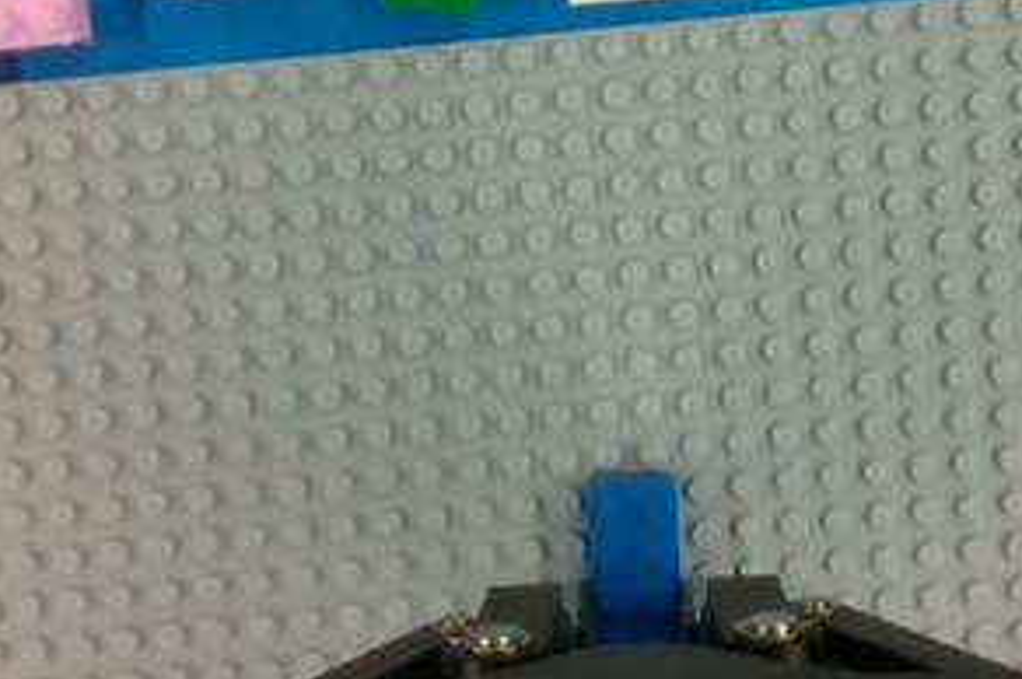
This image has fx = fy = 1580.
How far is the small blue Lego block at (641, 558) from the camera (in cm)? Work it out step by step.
Physical span ≈ 1.6 cm
Endpoints: (586, 558), (680, 558)
Span in the image = 680 - 586 = 94 px
Depth = focal length × physical span / span in the image = 1580 × 1.6 / 94 = 26.9 cm
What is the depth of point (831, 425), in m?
0.283
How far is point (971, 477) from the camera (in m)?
0.284
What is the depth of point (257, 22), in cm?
27.5
